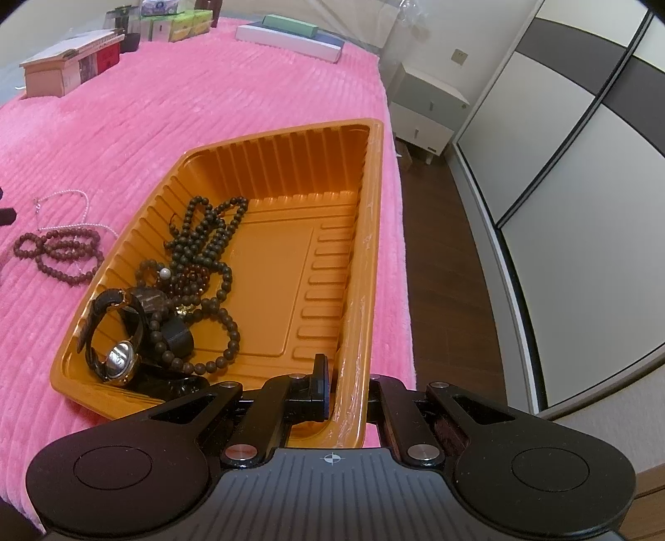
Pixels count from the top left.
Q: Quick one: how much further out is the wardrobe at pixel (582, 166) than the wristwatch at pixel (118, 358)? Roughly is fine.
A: 65cm
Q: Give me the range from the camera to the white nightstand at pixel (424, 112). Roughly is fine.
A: 146cm
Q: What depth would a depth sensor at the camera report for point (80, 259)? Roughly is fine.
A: 23cm
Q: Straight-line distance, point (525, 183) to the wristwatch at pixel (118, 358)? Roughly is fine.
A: 150cm
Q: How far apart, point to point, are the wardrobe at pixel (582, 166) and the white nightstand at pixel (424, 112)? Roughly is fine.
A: 92cm
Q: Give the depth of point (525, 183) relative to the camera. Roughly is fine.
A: 115cm
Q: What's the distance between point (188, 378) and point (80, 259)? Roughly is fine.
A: 18cm
